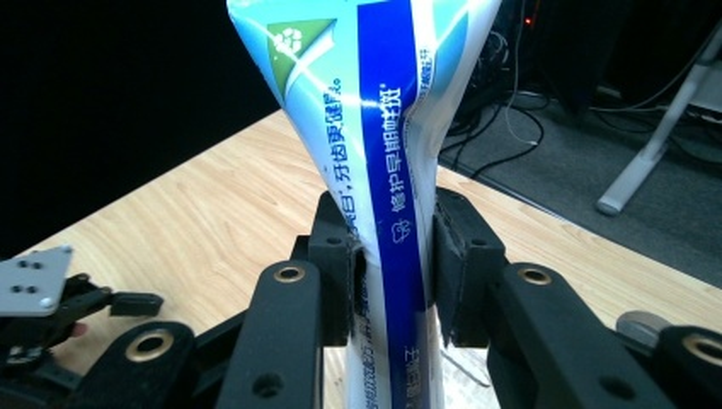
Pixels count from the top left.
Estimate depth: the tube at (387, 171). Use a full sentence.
The distance from the camera to the tube at (387, 171) is 7.7 centimetres.
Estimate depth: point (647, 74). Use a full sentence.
The distance from the camera to point (647, 74) is 149.2 centimetres.
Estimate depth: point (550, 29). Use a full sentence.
The distance from the camera to point (550, 29) is 154.2 centimetres.
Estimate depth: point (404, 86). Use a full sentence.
The distance from the camera to point (404, 86) is 7.1 centimetres.
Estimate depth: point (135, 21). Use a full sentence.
The distance from the camera to point (135, 21) is 65.4 centimetres.
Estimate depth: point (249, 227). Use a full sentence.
The distance from the camera to point (249, 227) is 42.0 centimetres.
